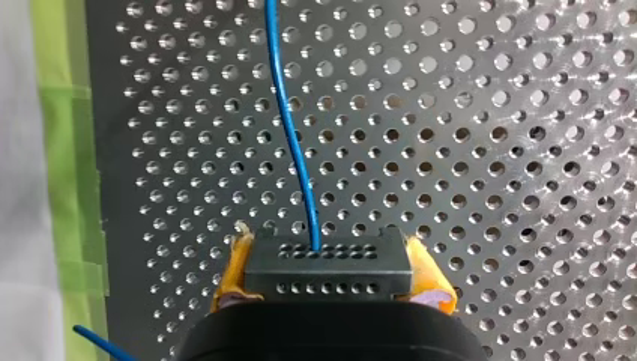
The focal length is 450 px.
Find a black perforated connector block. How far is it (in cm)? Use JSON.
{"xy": [359, 268], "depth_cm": 11.6}
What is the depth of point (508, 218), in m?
0.273
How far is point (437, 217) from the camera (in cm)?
28.2
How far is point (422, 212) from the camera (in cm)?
28.0
